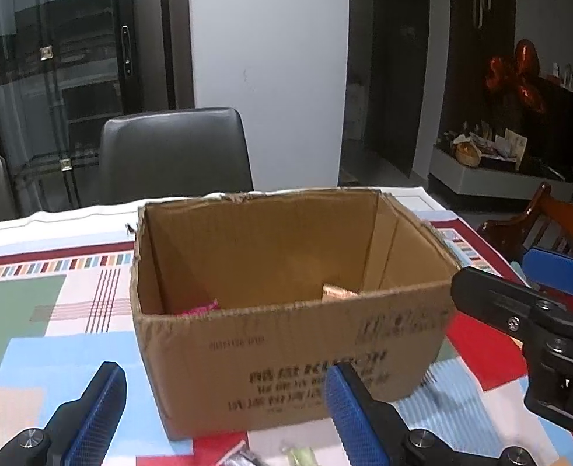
Question: From this vantage point, how far off is the spot at pixel (404, 141)?
Answer: approx. 9.6 feet

Question: From this vantage point, how far off is the spot at pixel (278, 451)?
Answer: approx. 0.8 feet

Question: From this vantage point, how far off is the spot at pixel (436, 51)?
Answer: approx. 7.3 feet

